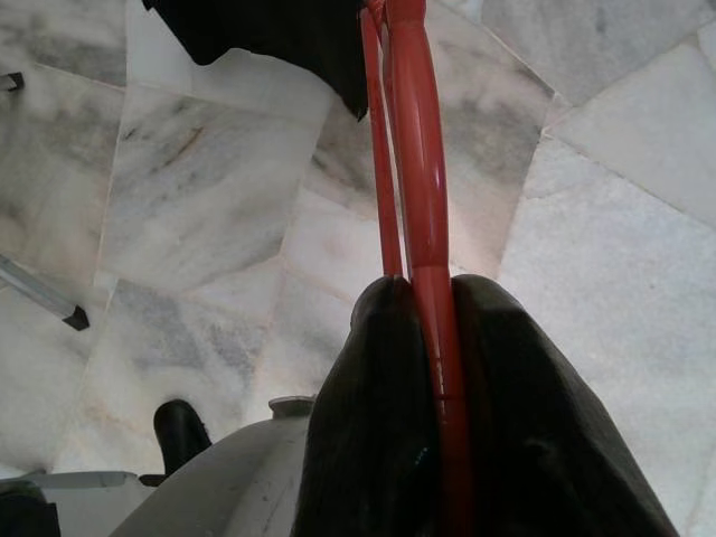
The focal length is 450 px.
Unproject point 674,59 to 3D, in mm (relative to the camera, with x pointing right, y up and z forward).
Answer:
(460, 302, 655)

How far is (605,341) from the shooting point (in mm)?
619

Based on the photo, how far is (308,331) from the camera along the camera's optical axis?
2.188 ft

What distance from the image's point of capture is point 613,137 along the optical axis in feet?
2.135

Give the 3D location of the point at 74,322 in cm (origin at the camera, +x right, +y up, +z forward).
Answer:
(-45.1, -8.9, 71.1)

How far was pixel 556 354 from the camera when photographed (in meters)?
0.066

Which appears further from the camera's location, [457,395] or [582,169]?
[582,169]

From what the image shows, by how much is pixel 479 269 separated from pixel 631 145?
0.929 feet

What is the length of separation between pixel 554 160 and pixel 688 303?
26.7 centimetres

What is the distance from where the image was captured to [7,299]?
75.2 cm

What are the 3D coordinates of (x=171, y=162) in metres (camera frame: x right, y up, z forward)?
(-0.307, 0.170, 0.739)

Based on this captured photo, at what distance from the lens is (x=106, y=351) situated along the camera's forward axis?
0.713 metres

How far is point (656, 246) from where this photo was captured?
24.66 inches

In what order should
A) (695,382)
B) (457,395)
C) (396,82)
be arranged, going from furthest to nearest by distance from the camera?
(695,382) > (396,82) > (457,395)

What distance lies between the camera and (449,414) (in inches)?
2.59

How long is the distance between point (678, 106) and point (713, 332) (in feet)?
1.058

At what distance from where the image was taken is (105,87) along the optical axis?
780 mm

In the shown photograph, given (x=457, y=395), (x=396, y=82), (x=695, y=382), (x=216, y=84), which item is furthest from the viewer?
(x=216, y=84)

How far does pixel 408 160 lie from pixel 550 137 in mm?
658

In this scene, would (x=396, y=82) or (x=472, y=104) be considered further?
(x=472, y=104)

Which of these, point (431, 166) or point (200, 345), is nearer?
point (431, 166)

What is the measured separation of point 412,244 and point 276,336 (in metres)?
0.615

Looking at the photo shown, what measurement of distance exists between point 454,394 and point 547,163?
26.17 inches
